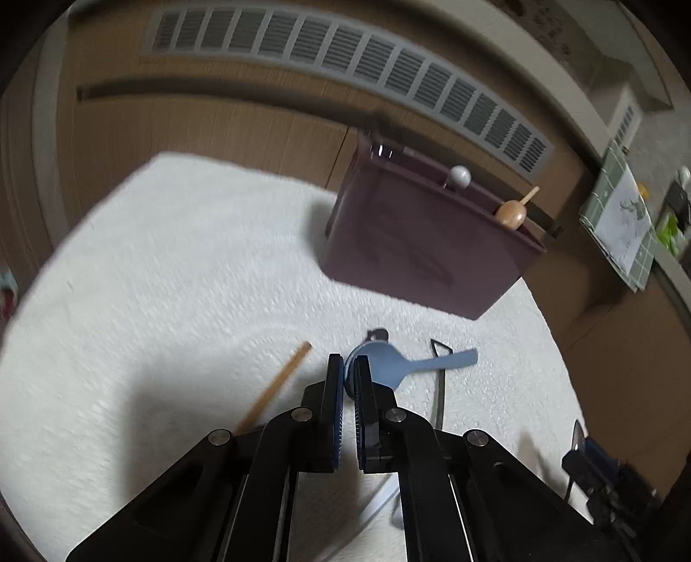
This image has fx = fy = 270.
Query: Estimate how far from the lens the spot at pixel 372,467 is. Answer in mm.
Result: 65 mm.
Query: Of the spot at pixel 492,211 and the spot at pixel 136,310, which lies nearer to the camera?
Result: The spot at pixel 136,310.
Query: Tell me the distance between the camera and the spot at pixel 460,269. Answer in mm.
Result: 204 mm.
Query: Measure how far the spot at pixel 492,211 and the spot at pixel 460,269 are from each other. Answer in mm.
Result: 93 mm.
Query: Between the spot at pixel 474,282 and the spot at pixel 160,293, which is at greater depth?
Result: The spot at pixel 474,282.
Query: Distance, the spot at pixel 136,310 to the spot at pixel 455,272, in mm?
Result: 238 mm.
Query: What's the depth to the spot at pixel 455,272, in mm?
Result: 207 mm.
